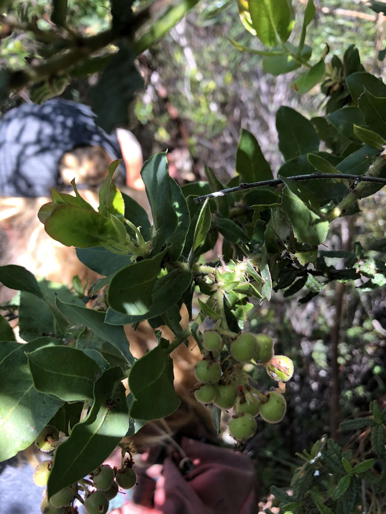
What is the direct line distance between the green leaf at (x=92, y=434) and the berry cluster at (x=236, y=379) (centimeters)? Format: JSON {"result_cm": 4.3}
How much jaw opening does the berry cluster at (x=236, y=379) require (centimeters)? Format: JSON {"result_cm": 2.8}
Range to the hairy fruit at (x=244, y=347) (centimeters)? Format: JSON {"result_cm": 15.1}
